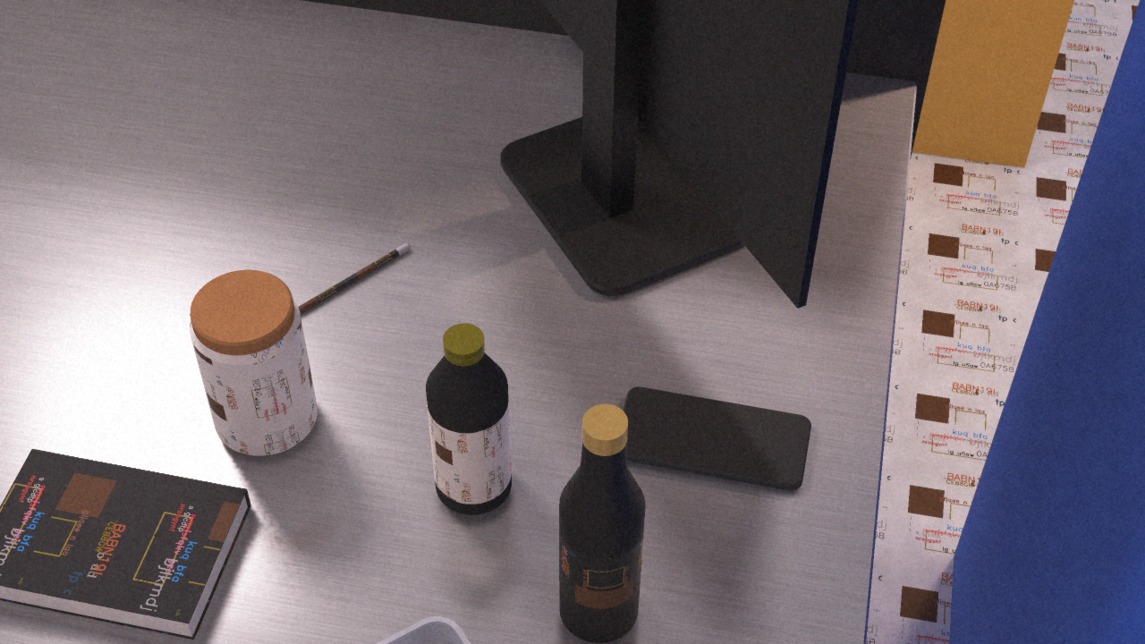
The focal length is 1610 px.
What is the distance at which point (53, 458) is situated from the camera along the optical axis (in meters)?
1.279

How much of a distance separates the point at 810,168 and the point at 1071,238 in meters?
0.647

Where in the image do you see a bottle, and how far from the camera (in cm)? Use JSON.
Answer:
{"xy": [469, 424], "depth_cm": 118.6}

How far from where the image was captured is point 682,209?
1488mm

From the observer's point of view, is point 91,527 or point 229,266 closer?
point 91,527

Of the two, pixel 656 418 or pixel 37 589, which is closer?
pixel 37 589

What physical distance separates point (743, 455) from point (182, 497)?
448mm

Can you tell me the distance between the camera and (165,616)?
1.185 meters

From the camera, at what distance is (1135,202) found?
1.404m

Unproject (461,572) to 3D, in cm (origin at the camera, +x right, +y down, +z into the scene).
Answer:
(-8.6, 19.4, 123.9)

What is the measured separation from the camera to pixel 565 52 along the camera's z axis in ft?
5.424

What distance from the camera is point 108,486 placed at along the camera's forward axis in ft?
4.140

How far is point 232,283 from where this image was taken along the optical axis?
49.02 inches

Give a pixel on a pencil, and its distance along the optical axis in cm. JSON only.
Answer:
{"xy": [354, 277], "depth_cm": 143.5}

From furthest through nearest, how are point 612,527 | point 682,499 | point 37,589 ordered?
1. point 682,499
2. point 37,589
3. point 612,527

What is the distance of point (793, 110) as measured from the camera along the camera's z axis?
3.784 ft

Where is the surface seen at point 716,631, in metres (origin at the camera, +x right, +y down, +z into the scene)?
(0.108, 0.233, 1.206)

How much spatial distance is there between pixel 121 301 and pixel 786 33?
0.653 metres

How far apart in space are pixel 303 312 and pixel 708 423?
14.64 inches
